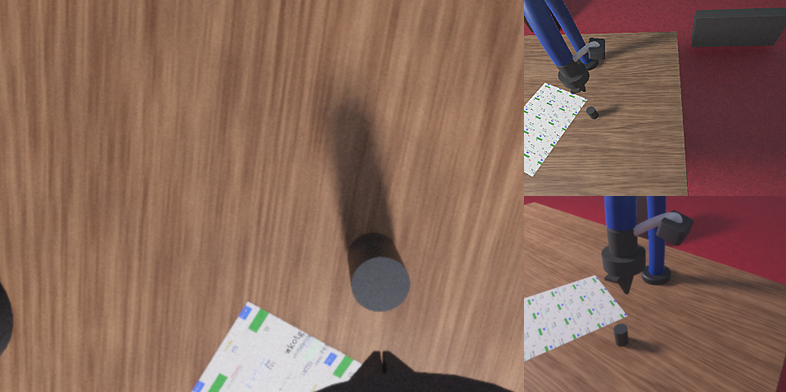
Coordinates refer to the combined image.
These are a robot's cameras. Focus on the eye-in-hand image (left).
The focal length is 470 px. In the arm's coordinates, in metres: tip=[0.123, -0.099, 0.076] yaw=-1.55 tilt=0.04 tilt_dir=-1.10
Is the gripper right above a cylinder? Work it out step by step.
Cylinder: pixel (377, 273)
Going straight down, the gripper lands at: (354, 230)
Gap right in the picture ≈ 0.009 m
Gap up in the picture ≈ -0.010 m
Picture right, in the arm's axes = (cos(yaw), sin(yaw)) = (cos(-1.55), sin(-1.55)) = (0.021, -1.000)
Picture up, in the arm's axes = (-sin(yaw), cos(yaw)) = (1.000, 0.021)
Move = gap right × picture right + gap up × picture up = 0.009 × (0.021, -1.000) + (-0.010) × (1.000, 0.021) = (-0.010, -0.009) m
New position = tip + move = (0.123, -0.099) + (-0.010, -0.009) = (0.113, -0.108) m
Length of the move = √((-0.010)² + (-0.009)²) = 0.013 m
Lined up (within 0.02 m)? 0.013 < 0.02, so yes
